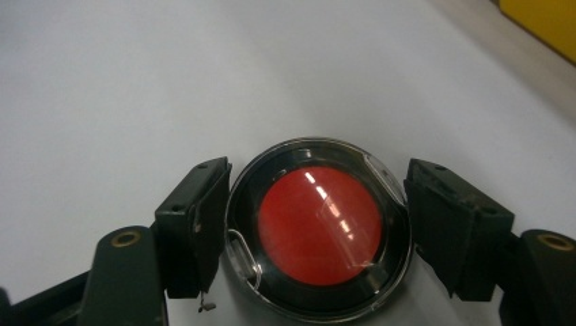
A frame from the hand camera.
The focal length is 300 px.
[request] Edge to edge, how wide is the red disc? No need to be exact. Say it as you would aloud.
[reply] three centimetres
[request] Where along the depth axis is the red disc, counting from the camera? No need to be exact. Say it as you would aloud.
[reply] eight centimetres
